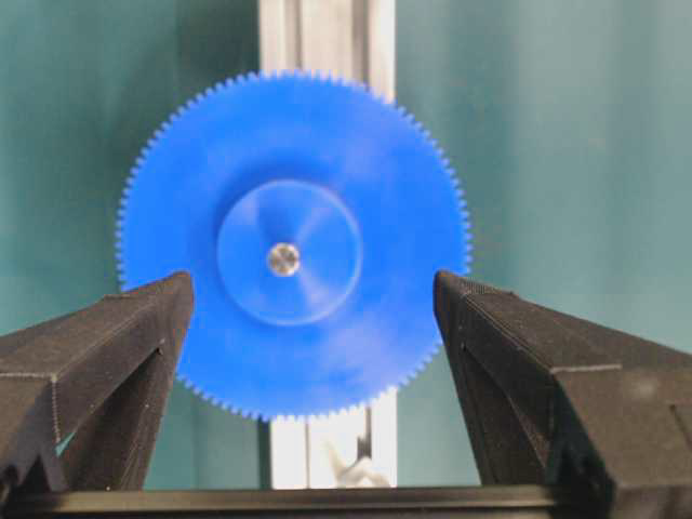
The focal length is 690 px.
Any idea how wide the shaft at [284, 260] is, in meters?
0.012 meters
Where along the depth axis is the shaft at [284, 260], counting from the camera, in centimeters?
26.3 centimeters
